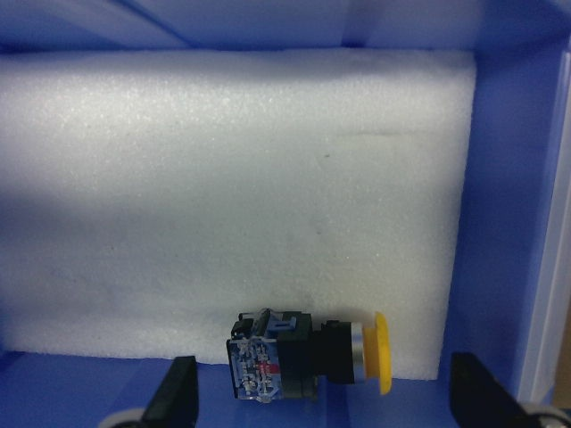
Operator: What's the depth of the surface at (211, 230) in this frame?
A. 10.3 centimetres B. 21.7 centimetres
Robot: B. 21.7 centimetres
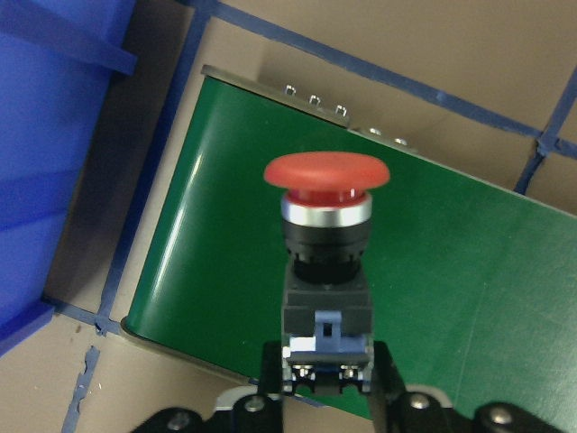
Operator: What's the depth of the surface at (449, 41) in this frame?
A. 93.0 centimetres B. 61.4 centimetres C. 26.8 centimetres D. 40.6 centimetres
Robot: C. 26.8 centimetres
